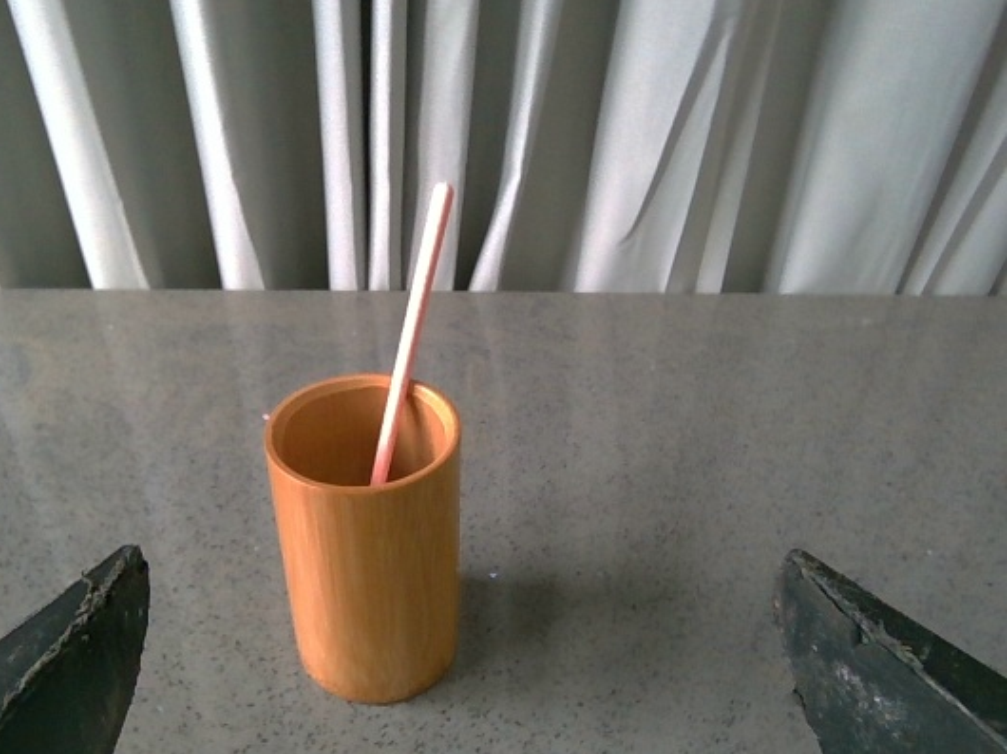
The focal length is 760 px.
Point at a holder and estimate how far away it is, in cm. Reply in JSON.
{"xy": [367, 540], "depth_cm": 28.9}
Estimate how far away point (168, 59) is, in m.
0.630
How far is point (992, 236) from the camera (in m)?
0.633
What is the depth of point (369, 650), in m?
0.326
